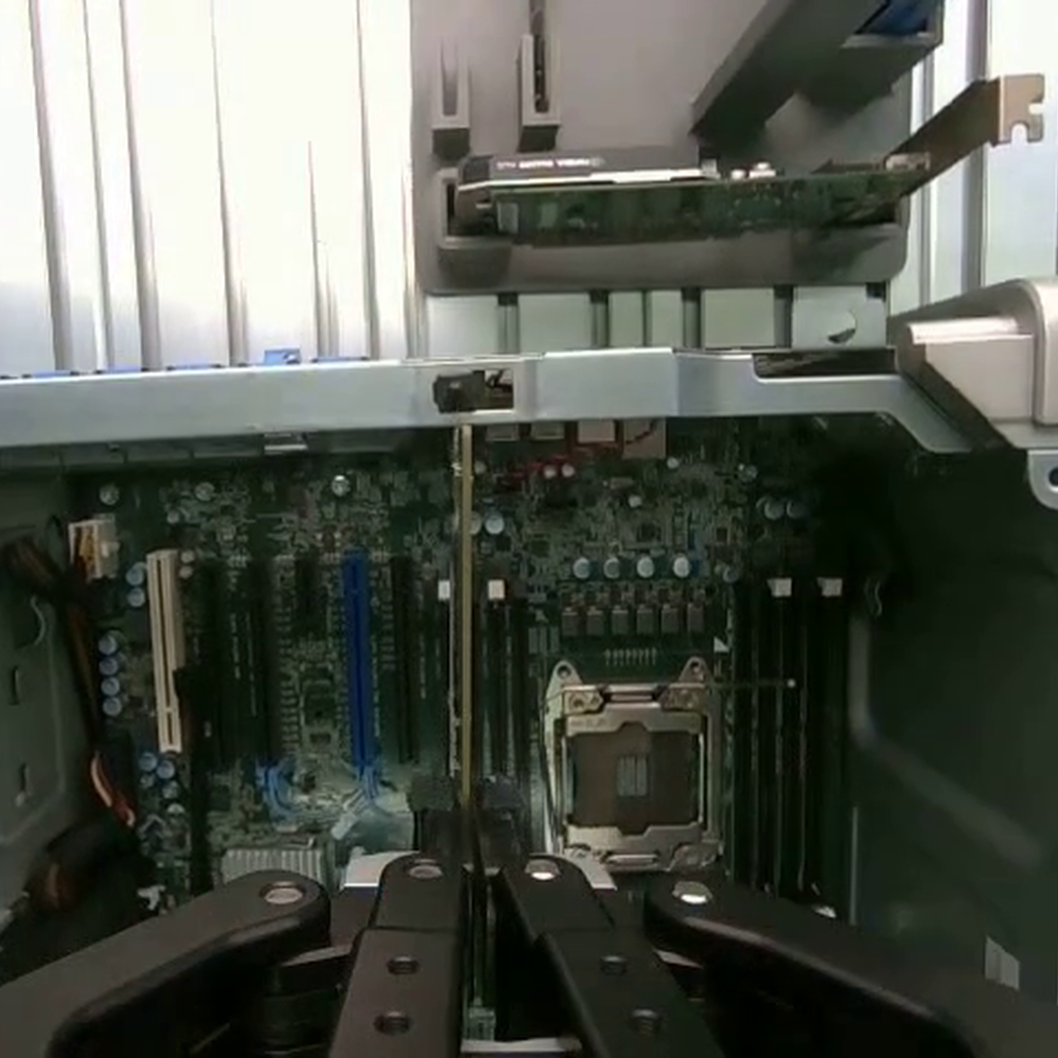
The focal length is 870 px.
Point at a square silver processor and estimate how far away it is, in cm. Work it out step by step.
Location: (631, 748)
Edges: (633, 683), (638, 866)
Span in pixels = sqrt((638 - 633)^2 + (866 - 683)^2) = 183 px
Actual span ≈ 8.2 cm
Distance = focal length * actual span / span in pixels = 870 * 8.2 / 183 = 39.0 cm
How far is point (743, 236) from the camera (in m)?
0.364
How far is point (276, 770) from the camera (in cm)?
37.4
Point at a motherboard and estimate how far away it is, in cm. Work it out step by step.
Location: (278, 594)
Edges: (102, 676), (763, 642)
Span in pixels = sqrt((763 - 102)^2 + (676 - 642)^2) = 662 px
Actual span ≈ 28.5 cm
Distance = focal length * actual span / span in pixels = 870 * 28.5 / 662 = 37.5 cm
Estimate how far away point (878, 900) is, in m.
0.349
